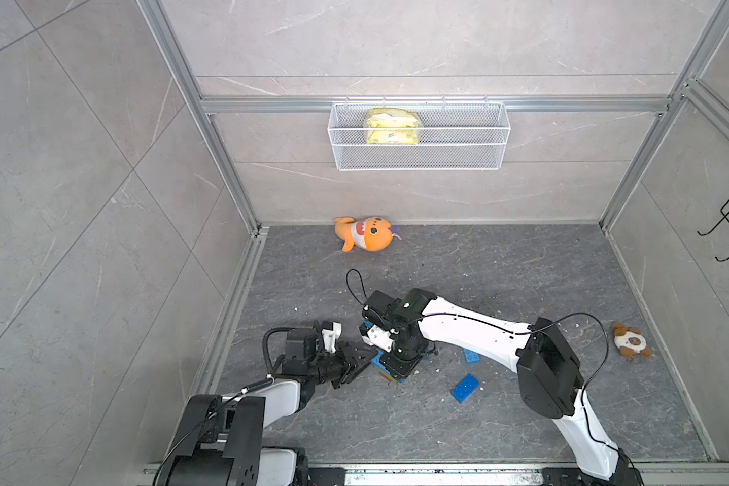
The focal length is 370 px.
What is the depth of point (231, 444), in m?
0.442
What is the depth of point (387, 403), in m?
0.867
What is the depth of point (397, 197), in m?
1.188
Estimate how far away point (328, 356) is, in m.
0.804
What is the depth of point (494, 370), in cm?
91.4
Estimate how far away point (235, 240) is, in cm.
117.3
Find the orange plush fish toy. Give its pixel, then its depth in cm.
(374, 234), 108.5 cm
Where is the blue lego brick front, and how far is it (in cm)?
(465, 387), 86.8 cm
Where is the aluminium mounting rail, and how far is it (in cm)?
(392, 482), 77.4 cm
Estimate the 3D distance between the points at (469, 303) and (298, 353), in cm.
50.1
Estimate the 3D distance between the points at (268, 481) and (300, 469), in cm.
11.4
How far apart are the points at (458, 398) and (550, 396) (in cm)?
38.5
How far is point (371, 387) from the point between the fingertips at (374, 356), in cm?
7.8
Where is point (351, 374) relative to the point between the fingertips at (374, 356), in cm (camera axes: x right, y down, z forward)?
-4.2, 1.8, -7.6
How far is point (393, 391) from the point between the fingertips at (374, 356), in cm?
9.6
